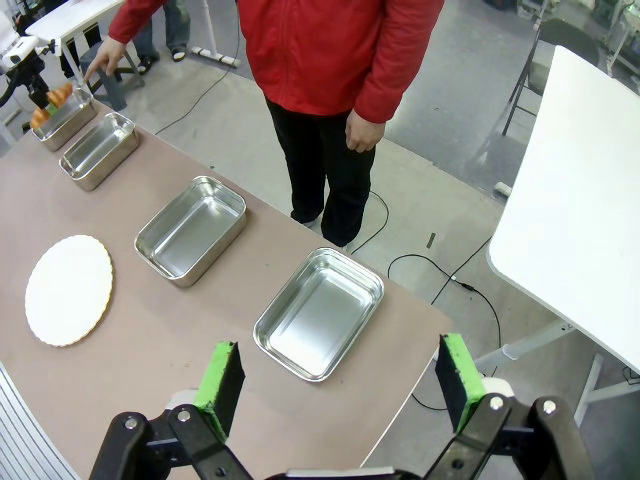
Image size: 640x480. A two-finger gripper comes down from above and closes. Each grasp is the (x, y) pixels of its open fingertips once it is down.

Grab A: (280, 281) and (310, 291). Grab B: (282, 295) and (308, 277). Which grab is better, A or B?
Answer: A

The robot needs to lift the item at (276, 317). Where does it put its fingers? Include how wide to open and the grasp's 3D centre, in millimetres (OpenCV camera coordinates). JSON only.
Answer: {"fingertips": [[280, 277], [311, 294]], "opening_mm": 56, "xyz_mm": [-38, 60, 558]}

